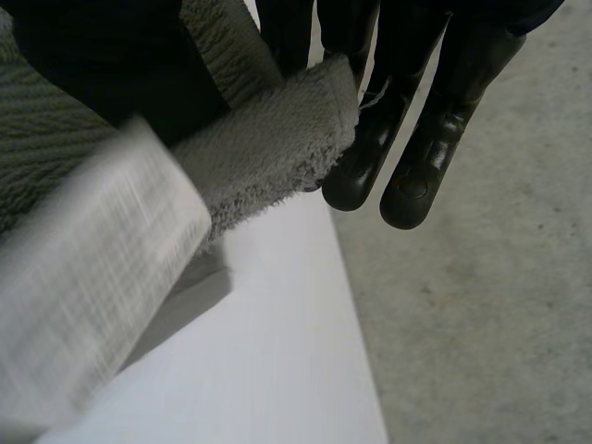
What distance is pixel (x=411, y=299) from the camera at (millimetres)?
Around 516 millimetres
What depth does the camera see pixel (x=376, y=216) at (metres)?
Around 0.531 metres
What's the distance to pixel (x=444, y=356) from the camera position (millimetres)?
Around 500 millimetres
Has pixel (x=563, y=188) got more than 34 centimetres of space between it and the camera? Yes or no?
Yes
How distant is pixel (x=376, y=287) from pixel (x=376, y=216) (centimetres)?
Around 10.3 centimetres
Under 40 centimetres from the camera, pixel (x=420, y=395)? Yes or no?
No
